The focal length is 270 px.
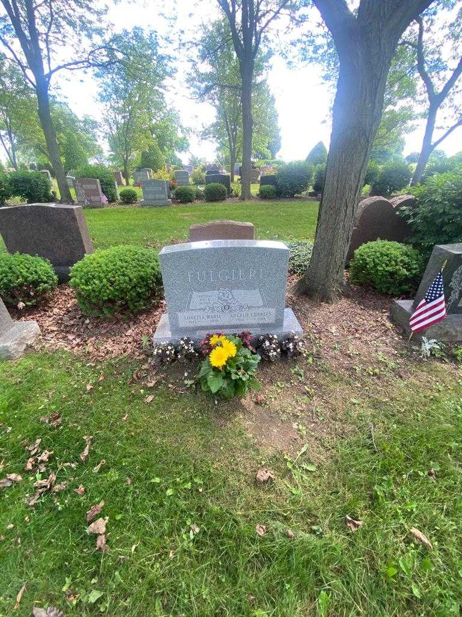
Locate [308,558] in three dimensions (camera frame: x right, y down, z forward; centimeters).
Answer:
(50, 161, 173)

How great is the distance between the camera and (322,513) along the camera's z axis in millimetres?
1951

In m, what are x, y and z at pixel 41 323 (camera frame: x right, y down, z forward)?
(-2.91, 0.24, 4.12)

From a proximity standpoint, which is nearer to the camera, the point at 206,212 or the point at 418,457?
the point at 418,457

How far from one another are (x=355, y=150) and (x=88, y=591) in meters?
4.91

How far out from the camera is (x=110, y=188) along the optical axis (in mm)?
15945

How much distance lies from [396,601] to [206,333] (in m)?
2.62

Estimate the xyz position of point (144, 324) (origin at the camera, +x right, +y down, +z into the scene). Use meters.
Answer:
(-1.28, 0.24, 3.99)

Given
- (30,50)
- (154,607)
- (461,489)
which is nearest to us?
(154,607)

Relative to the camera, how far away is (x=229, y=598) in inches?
62.5

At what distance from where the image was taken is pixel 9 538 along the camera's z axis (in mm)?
1847

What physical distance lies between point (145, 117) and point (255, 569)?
39.1m

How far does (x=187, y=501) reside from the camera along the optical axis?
79.4 inches

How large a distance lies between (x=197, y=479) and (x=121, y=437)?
818 mm

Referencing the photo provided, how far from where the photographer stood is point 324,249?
4148 millimetres

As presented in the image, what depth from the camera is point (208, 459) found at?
7.48ft

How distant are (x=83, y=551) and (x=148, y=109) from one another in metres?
36.2

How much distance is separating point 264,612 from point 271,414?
4.45 feet

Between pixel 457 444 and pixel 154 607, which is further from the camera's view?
pixel 457 444

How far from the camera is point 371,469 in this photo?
220 cm

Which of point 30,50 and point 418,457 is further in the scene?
point 30,50

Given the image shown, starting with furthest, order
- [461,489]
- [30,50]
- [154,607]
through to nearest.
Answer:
[30,50] → [461,489] → [154,607]

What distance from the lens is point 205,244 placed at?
9.78 ft
